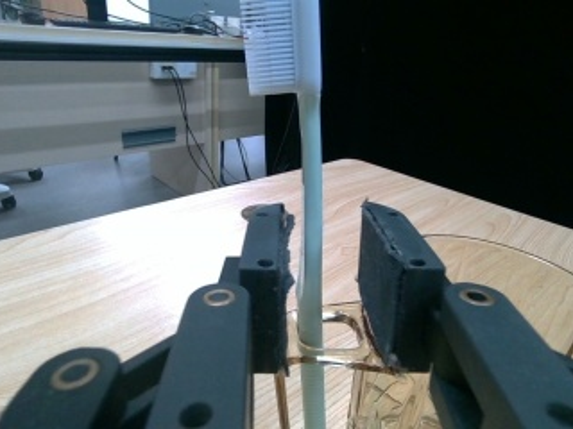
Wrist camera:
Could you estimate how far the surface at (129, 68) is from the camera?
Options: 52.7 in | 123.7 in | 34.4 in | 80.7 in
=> 52.7 in
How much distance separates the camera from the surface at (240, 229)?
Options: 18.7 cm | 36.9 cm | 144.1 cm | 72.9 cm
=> 36.9 cm
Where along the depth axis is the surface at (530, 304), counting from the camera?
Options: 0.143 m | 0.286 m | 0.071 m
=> 0.143 m
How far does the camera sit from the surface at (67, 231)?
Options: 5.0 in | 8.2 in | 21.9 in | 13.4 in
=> 13.4 in
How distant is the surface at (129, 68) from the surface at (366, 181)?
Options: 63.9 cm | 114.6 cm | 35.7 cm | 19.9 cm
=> 114.6 cm
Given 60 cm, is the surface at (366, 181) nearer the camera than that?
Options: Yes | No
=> Yes
